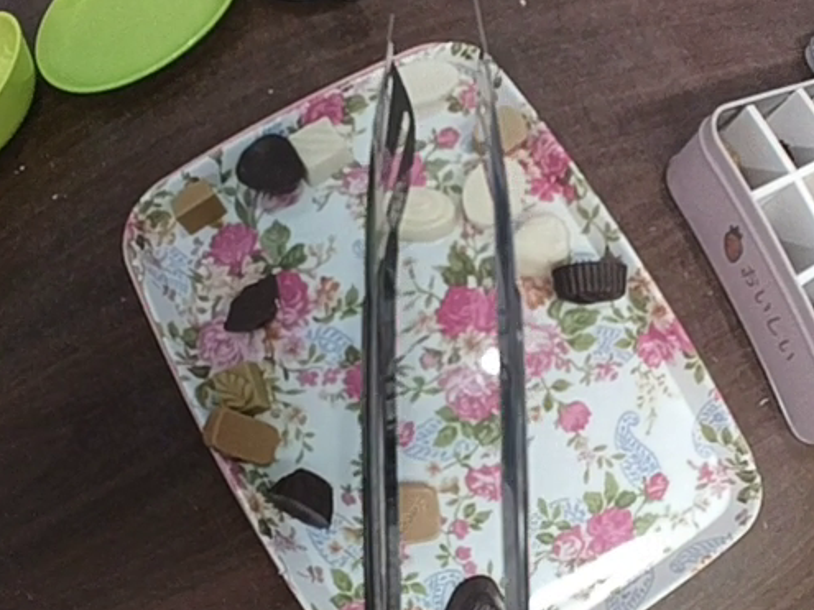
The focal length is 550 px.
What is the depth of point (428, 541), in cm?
23.8
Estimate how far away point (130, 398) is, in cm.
25.2
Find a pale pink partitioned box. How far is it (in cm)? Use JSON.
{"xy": [755, 283], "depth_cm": 24.4}
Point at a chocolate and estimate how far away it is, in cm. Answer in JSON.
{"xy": [589, 277], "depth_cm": 24.0}
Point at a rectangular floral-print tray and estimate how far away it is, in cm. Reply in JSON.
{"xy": [650, 448], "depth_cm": 25.1}
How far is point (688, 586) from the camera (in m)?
0.248
